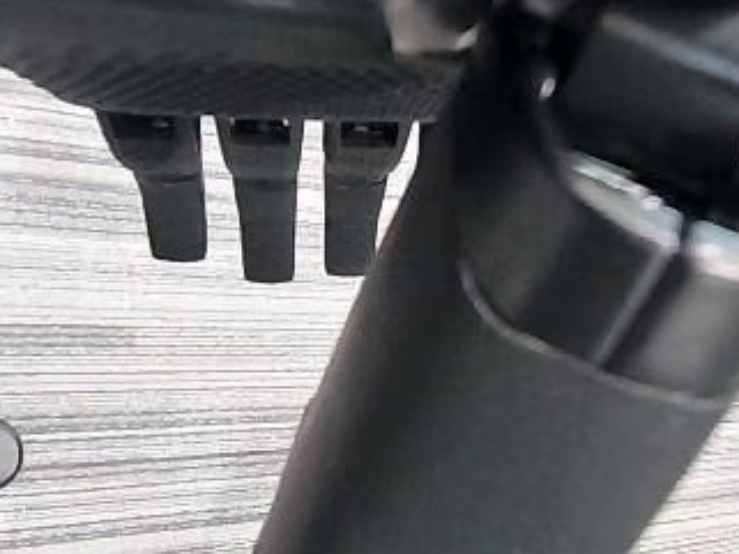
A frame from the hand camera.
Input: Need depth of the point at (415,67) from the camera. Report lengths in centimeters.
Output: Looks like 6.2 centimeters.
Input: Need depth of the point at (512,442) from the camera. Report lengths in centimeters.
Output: Looks like 6.2 centimeters.
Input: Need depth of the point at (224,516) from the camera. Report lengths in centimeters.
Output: Looks like 59.3 centimeters.
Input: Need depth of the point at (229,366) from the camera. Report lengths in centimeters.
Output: Looks like 61.4 centimeters.
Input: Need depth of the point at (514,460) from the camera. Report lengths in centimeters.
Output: Looks like 6.3 centimeters.
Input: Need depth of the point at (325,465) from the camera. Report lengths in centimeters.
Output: Looks like 7.3 centimeters.
